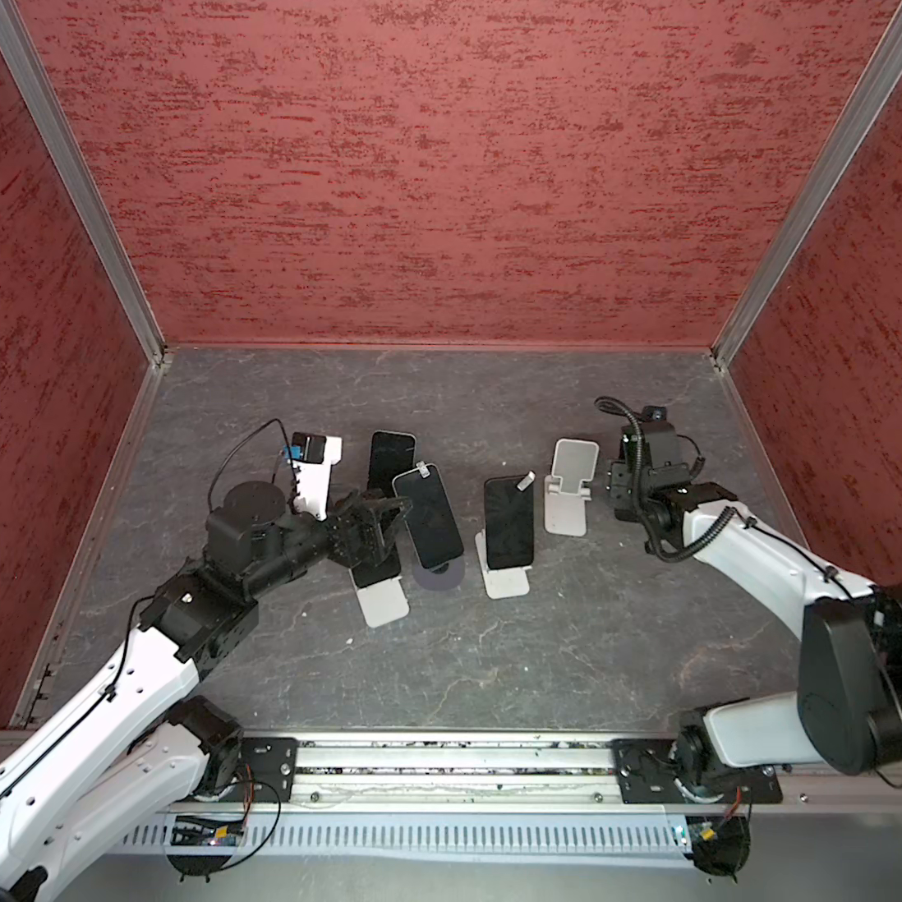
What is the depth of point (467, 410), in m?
1.138
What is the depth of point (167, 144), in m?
0.928
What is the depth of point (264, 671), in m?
0.839
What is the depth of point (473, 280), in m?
1.121
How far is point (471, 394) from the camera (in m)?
1.163
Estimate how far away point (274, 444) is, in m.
1.088
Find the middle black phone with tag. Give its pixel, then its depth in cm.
(508, 503), 88.7 cm
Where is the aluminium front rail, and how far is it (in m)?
(336, 768), 0.767 m
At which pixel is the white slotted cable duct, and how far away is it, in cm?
(268, 838), 70.3 cm
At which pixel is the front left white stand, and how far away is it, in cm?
(382, 601), 89.1 cm
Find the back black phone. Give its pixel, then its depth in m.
(389, 453), 0.945 m
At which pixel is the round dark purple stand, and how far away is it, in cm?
(444, 577), 92.6 cm
